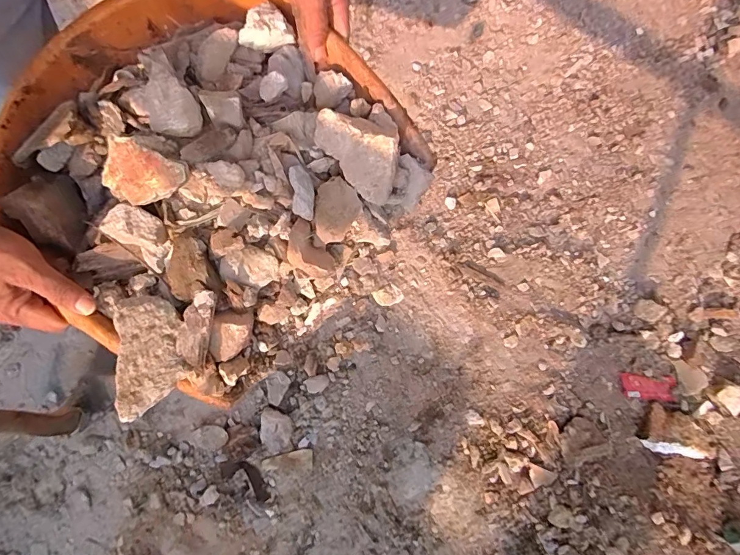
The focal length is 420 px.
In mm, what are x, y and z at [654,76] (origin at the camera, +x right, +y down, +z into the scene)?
(817, -583, 1259)

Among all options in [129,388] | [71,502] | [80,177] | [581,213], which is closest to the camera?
[129,388]

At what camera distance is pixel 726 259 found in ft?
3.96

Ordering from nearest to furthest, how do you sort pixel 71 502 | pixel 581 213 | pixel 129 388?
1. pixel 129 388
2. pixel 71 502
3. pixel 581 213

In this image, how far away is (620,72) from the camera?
4.111ft

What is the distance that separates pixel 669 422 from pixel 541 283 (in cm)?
44.4

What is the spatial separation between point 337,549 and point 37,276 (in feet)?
3.00

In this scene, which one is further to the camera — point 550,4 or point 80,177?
point 550,4

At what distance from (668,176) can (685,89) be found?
0.28 meters

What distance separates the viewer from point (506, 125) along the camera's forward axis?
1216 mm

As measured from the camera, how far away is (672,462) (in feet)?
3.62

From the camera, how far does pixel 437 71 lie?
1227mm

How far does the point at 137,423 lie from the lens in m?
0.99

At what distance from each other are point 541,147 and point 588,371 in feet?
2.02

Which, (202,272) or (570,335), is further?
(570,335)

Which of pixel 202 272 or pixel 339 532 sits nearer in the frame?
pixel 202 272

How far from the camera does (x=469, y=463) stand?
3.282 ft

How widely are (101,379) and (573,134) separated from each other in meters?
1.39

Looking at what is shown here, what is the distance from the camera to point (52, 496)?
0.94m

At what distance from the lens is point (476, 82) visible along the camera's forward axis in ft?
4.04

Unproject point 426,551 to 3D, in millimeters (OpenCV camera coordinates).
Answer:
(124, 622, 987)

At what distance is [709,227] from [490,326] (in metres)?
0.69

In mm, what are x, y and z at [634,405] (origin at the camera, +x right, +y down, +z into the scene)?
(653, 317, 1101)
